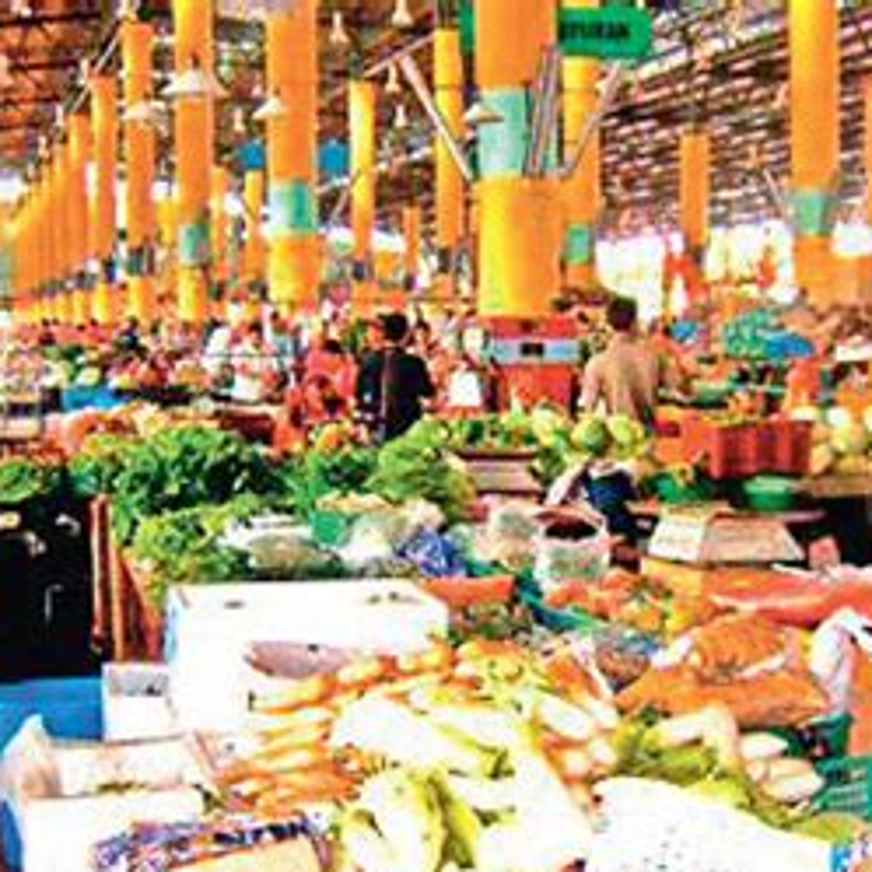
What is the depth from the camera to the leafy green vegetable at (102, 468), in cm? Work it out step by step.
Edge pixels: (76, 489), (135, 436)
Real size across the line of sight ≈ 35.7 cm
Size in the image = sqrt((135 - 76)^2 + (489 - 436)^2) = 79 px
Focal length ≈ 1850 px
Depth = focal length * real size / size in the image = 1850 * 35.7 / 79 = 836.0 cm
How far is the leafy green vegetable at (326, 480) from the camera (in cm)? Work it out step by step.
Edge pixels: (288, 488), (375, 454)
Real size across the line of sight ≈ 36.3 cm
Size in the image = sqrt((375 - 288)^2 + (488 - 454)^2) = 93 px
Depth = focal length * real size / size in the image = 1850 * 36.3 / 93 = 722.1 cm
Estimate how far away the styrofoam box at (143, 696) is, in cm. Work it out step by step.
Edge pixels: (139, 661), (139, 739)
Real size across the line of sight ≈ 18.5 cm
Size in the image = 739 - 661 = 78 px
Depth = focal length * real size / size in the image = 1850 * 18.5 / 78 = 438.8 cm
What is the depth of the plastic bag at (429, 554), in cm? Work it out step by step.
Edge pixels: (399, 554), (464, 554)
Real size across the line of sight ≈ 19.6 cm
Size in the image = 464 - 399 = 65 px
Depth = focal length * real size / size in the image = 1850 * 19.6 / 65 = 557.8 cm
